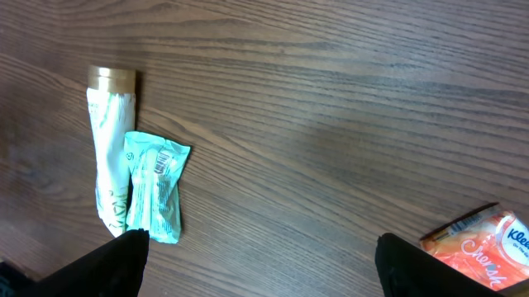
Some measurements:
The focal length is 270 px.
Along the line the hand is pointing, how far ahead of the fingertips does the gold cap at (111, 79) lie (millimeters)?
roughly 216 mm
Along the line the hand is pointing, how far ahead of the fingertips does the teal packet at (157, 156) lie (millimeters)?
roughly 197 mm
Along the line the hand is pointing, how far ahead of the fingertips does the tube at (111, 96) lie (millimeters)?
roughly 211 mm
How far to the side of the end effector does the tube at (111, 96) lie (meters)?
left by 0.16 m
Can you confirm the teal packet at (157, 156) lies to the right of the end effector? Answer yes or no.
no
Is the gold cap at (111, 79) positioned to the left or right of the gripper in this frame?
left
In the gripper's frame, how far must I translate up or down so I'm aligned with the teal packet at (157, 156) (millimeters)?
down by 63 mm
